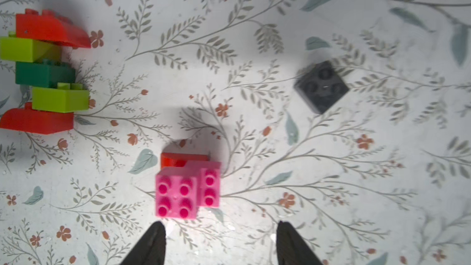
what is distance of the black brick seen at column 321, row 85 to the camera 0.184 meters
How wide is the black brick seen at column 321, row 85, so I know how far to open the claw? 0.035 meters
